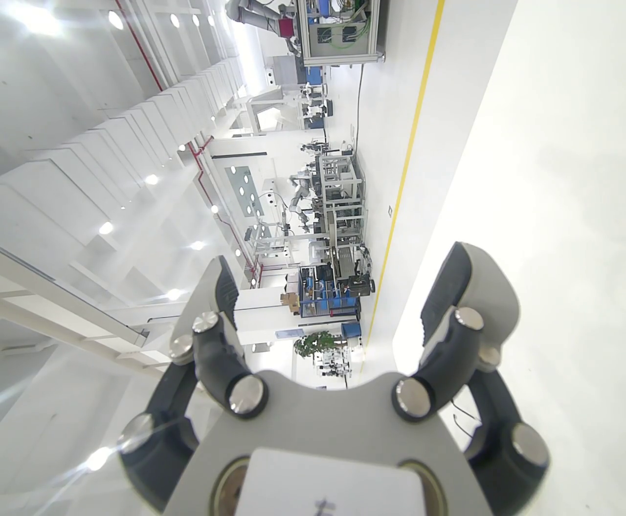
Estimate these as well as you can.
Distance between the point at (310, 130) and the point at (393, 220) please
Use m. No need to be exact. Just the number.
4.3
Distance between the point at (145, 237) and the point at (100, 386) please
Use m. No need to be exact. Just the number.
2.7
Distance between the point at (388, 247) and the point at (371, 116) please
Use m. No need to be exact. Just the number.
1.9
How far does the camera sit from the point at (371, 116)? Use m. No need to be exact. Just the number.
3.1
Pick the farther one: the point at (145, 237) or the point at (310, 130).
point at (310, 130)
